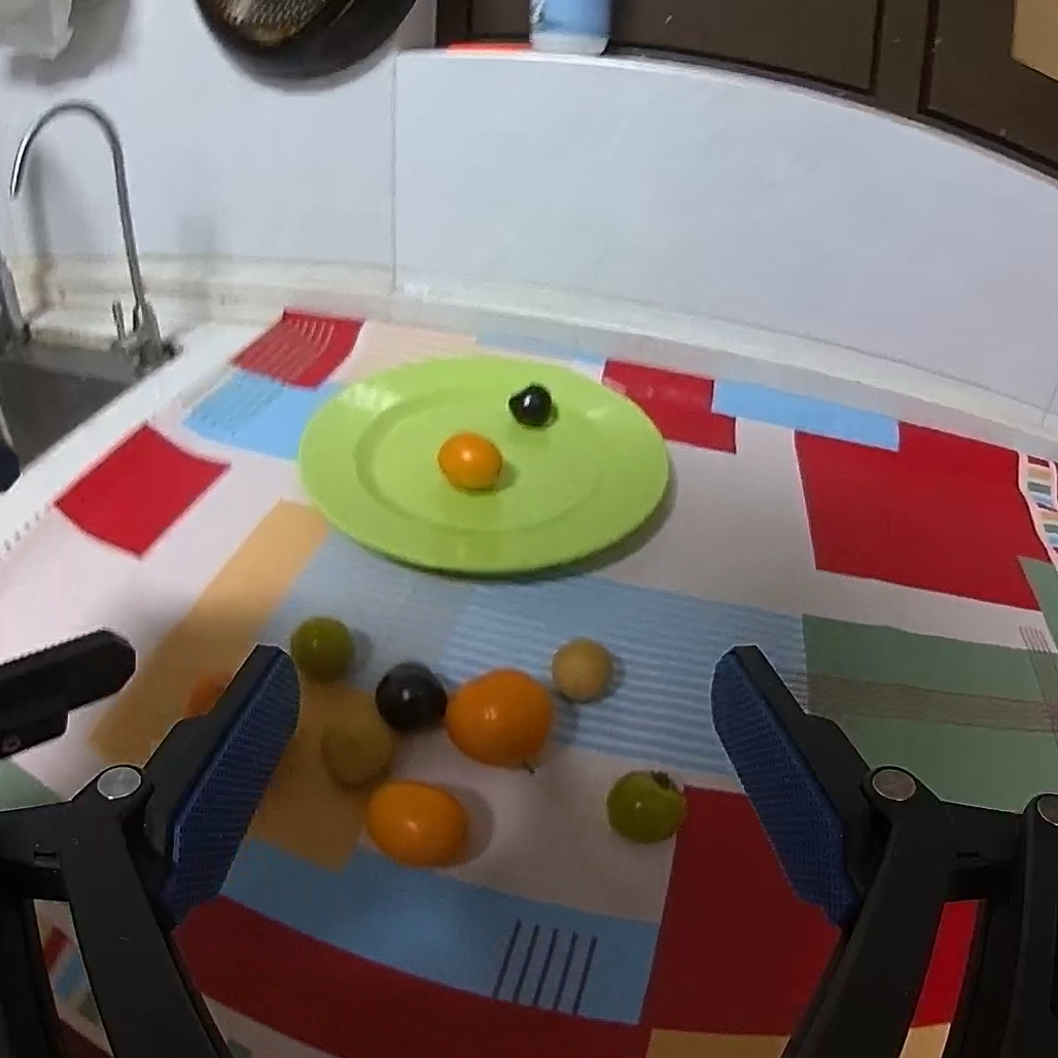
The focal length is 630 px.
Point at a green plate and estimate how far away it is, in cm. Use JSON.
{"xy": [394, 531], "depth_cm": 31.5}
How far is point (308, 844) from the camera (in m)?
0.19
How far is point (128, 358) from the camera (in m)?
0.53
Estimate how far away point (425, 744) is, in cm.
23.4
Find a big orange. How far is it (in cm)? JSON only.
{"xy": [499, 716], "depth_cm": 21.1}
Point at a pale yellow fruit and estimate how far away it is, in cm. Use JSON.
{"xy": [582, 667], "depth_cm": 24.5}
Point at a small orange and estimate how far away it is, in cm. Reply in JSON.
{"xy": [471, 461], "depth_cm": 34.5}
